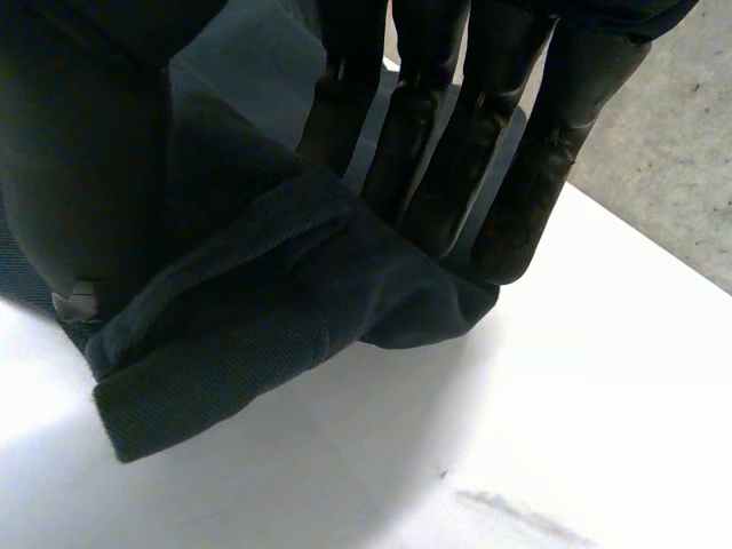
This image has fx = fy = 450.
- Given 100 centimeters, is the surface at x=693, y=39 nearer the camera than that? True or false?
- true
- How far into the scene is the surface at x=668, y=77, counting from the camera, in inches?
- 19 inches
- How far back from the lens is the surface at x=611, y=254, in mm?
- 369 millimeters
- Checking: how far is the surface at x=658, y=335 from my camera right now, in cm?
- 26 centimeters
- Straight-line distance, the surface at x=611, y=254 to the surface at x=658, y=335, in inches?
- 5 inches
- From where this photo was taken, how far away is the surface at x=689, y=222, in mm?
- 497 millimeters
